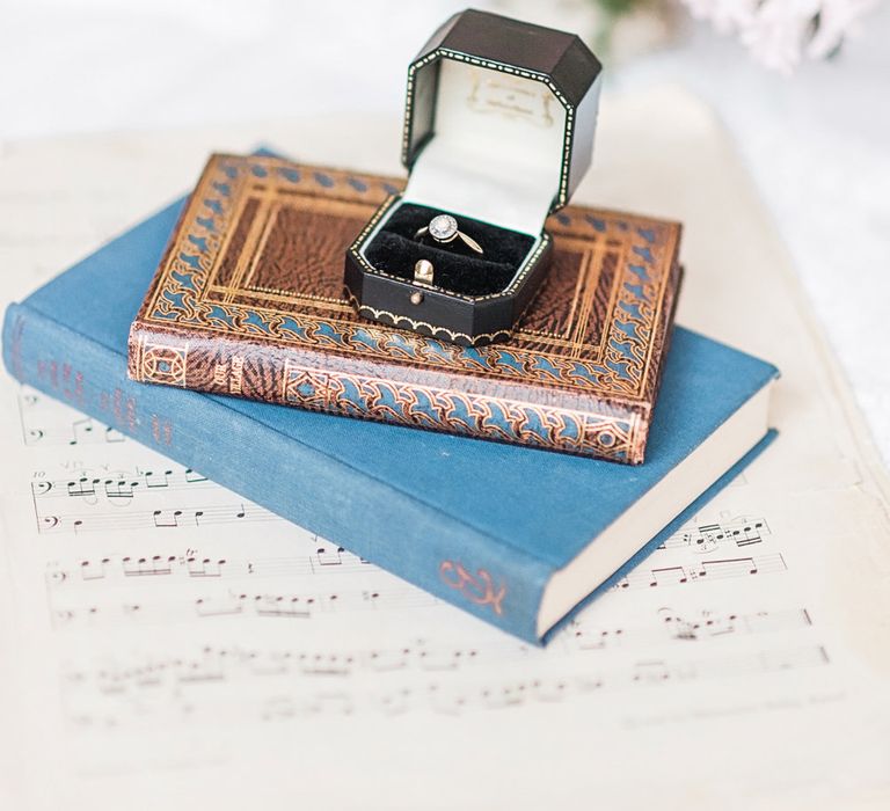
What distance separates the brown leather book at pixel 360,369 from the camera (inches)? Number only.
27.0
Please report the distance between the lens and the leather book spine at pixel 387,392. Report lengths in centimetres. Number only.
68.6
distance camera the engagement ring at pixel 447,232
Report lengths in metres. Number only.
0.703
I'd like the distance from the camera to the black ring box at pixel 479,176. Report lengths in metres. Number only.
0.732
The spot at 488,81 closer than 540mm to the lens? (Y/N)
N
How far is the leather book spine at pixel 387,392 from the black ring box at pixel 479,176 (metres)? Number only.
0.088
